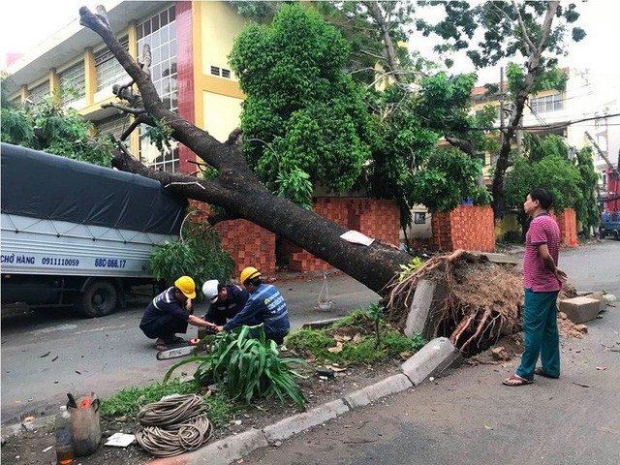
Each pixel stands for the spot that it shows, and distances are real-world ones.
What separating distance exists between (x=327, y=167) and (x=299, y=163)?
2.94 feet

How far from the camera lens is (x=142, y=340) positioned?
7.33 m

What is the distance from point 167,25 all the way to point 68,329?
39.9 ft

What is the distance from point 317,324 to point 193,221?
18.2 ft

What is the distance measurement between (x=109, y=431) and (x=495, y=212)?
803 inches

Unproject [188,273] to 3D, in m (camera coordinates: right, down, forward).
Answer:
(-2.34, 0.79, 9.52)

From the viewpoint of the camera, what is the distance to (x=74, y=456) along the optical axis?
321cm

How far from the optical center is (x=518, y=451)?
10.9 ft

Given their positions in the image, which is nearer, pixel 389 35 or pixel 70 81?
pixel 389 35

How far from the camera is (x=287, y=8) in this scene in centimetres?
1249

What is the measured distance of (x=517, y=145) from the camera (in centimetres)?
2606

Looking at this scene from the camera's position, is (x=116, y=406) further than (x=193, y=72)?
No

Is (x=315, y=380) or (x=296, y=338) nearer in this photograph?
(x=315, y=380)

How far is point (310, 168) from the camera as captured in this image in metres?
12.0

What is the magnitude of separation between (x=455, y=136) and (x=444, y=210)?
2.97 metres

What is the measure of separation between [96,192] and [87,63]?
14.4 m

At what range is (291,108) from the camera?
12.5 metres

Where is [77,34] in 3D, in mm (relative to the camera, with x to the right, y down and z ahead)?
(-9209, -7830, 19516)

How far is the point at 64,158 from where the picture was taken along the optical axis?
8.52 m

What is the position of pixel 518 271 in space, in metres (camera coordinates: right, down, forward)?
(2.95, 0.56, 6.99)

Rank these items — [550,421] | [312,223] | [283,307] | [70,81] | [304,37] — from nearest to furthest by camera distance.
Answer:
1. [550,421]
2. [283,307]
3. [312,223]
4. [304,37]
5. [70,81]

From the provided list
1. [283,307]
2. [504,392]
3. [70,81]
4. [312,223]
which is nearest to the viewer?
[504,392]

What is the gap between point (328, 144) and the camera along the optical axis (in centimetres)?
1208
